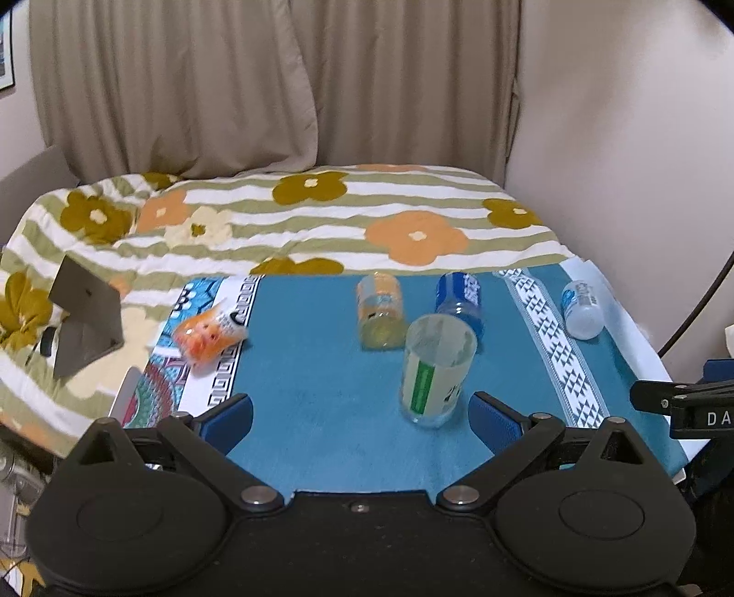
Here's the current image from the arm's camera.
distance the spot at pixel (x=468, y=286) and the orange-labelled cup seen at (x=381, y=310)
Round it. Tell me briefly. Around 12 cm.
distance from camera to the wall seen at (x=620, y=138)? Round it. Tell me briefly. 70 cm from the camera.
The white cup seen at (x=581, y=310) and the small orange cup seen at (x=209, y=338): distance? Round it. Tell me briefly. Roughly 48 cm in a straight line.
Give me the depth of the green label seen at (x=422, y=387). Round it. Tell me briefly. 29 cm or so.
Estimate the real-world distance between the blue cloth seen at (x=321, y=391) and the striped flowered quilt seen at (x=321, y=216). Round it. Tell me briefly. approx 75 cm
how far is it the spot at pixel (x=295, y=128) to the grey folded stand seen at (x=85, y=317)
Round it. Tell me briefly. Approximately 104 cm.
